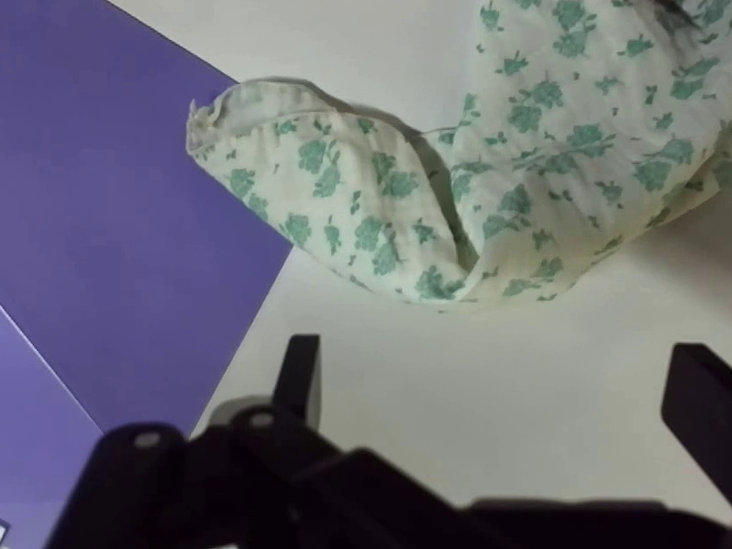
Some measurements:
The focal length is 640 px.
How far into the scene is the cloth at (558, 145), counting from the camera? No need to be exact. 11 in
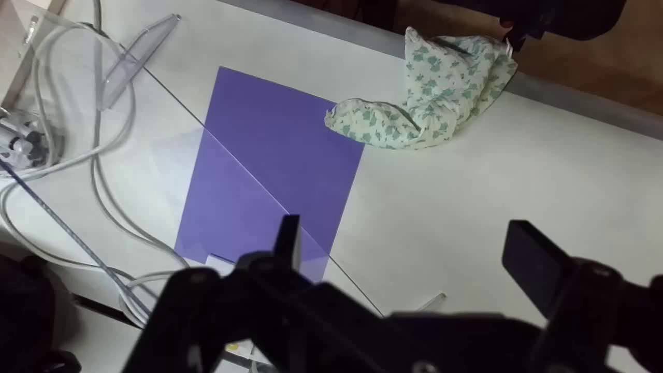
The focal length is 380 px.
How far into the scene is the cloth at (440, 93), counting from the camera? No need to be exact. 22 in
